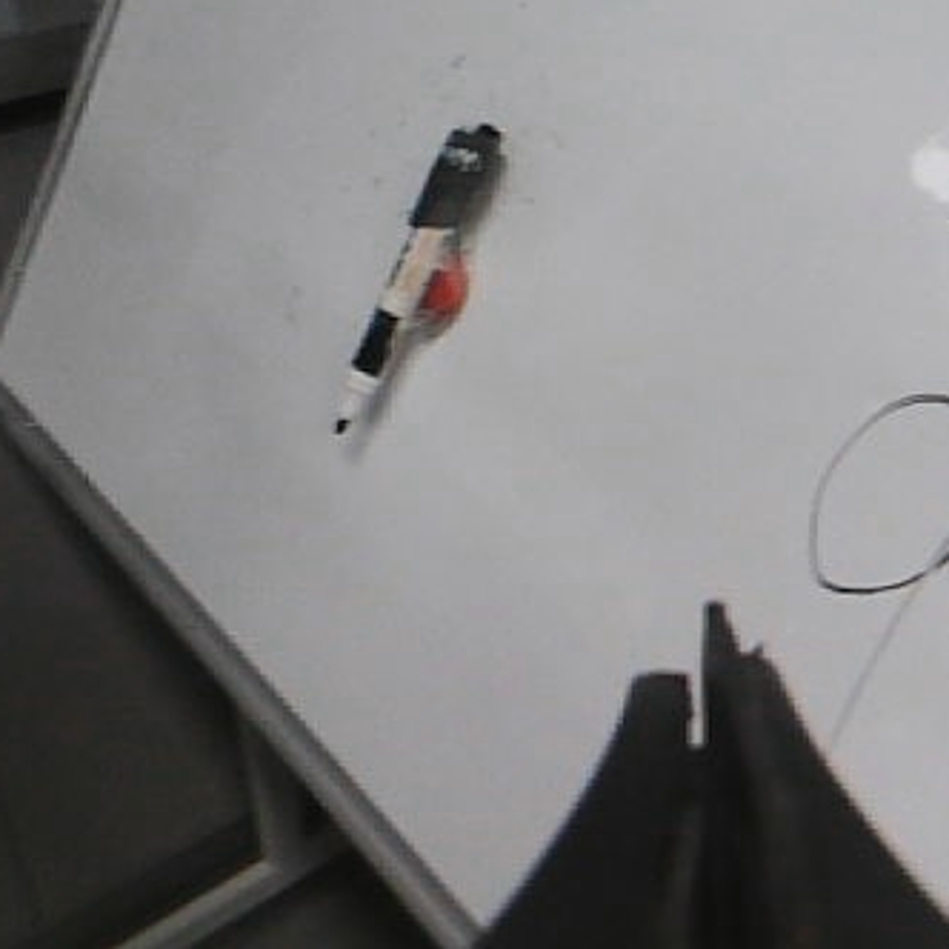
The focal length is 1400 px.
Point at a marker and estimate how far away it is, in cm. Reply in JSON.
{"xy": [470, 152], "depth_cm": 57.2}
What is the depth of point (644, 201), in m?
0.526
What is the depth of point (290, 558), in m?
0.643
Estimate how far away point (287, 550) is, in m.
0.646
